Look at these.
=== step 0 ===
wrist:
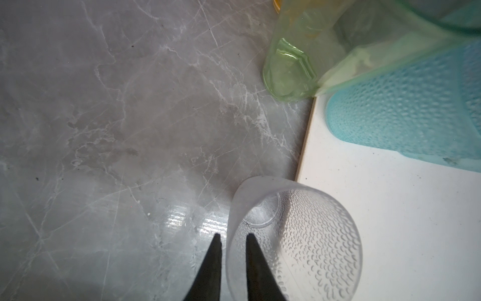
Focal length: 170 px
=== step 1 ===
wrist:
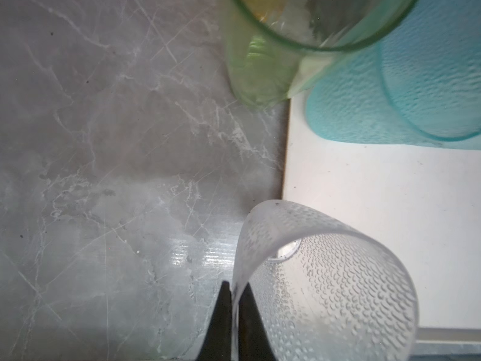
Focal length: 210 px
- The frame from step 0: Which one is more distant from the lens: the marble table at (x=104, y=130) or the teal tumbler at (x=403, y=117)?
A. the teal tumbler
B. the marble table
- B
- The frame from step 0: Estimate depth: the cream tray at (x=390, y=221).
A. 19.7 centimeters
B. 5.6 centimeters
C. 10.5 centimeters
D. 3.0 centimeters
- A
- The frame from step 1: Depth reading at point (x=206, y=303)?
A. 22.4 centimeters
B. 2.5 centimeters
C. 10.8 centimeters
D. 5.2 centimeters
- A
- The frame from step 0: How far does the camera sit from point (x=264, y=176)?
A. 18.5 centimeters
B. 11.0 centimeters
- A
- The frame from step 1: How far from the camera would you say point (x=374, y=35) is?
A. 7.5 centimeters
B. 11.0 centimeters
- A
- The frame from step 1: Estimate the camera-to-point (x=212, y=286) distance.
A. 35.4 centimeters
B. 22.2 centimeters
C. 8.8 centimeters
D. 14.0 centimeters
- B
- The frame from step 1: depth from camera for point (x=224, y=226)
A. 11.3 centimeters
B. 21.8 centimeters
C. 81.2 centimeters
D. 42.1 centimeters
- B
